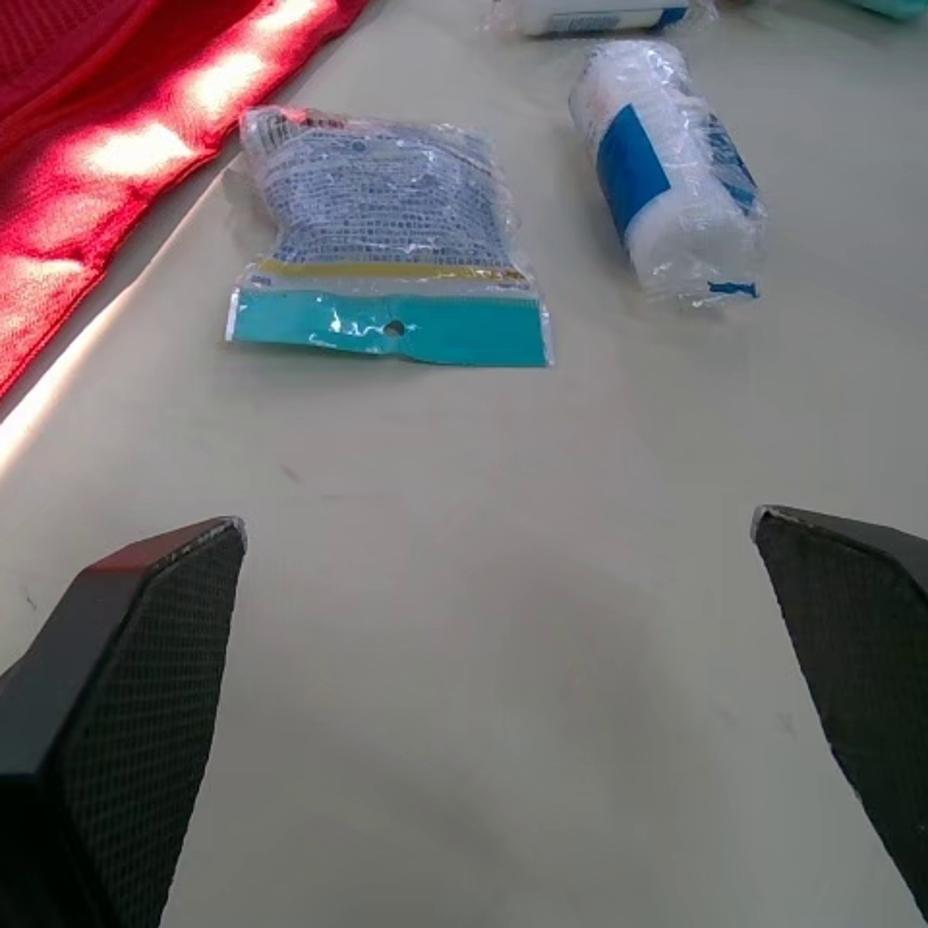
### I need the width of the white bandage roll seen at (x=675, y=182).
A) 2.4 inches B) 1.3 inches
B)

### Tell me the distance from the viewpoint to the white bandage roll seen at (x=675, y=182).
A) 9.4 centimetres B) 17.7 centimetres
B)

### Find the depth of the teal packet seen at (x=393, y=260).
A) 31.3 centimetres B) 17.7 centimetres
B)

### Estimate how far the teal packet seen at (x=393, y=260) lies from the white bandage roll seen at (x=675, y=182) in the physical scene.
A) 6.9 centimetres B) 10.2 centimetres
A)

